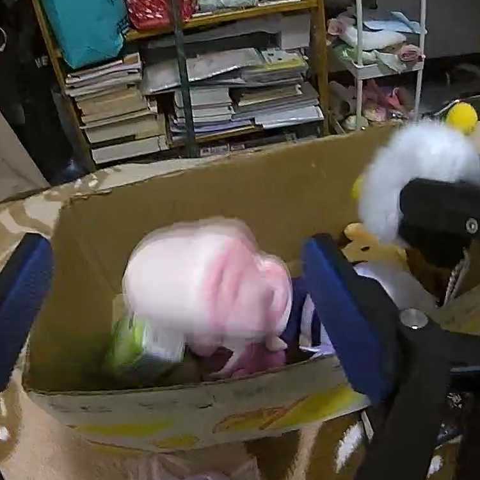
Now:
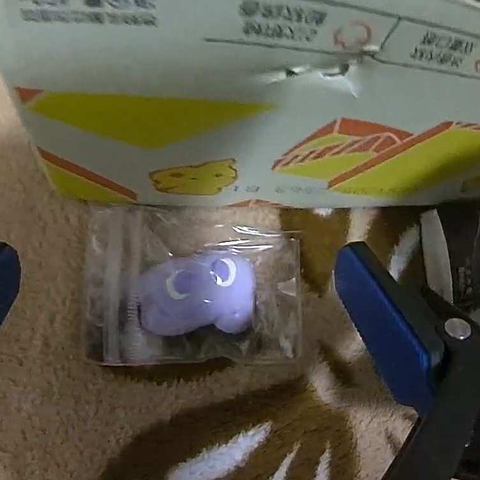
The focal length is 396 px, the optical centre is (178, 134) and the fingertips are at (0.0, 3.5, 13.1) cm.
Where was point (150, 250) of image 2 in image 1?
[162, 477]
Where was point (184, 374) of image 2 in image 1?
out of view
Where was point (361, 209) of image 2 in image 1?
[307, 427]
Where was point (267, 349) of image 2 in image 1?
out of view
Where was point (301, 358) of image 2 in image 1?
out of view
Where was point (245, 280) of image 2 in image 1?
out of view
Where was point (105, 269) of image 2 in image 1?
out of view
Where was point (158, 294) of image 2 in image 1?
out of view
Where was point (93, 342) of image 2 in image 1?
out of view
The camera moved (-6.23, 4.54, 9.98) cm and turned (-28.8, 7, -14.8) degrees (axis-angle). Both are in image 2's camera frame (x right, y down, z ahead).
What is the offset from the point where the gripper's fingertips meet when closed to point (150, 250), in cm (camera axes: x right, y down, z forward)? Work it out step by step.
Same point in image 1: (162, 477)
Lens distortion: too large to triangulate
Depth by eye ≈ 14.0 cm
Right of the camera = (x − centre x) × depth / focal length = (150 − 178) × 14.0 / 396 = -1.0 cm
Down from the camera = (y − centre y) × depth / focal length = (250 − 134) × 14.0 / 396 = 4.1 cm
Offset = (right, down, depth) − fingertips = (-1.0, 4.1, 14.0) − (0.0, 3.5, 13.1) = (-1.0, 0.6, 0.9) cm
Between the fingers? maybe
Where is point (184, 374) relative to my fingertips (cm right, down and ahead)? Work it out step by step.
Same point in image 1: out of view, so can't triangulate
Depth by eye ≈ 12.2 cm
Right of the camera ≈ 0.2 cm
Down from the camera ≈ 8.5 cm
Offset = (right, down, depth) − fingertips = (0.2, 8.5, 12.2) − (0.0, 3.5, 13.1) = (0.2, 5.0, -0.9) cm
Between the fingers? no
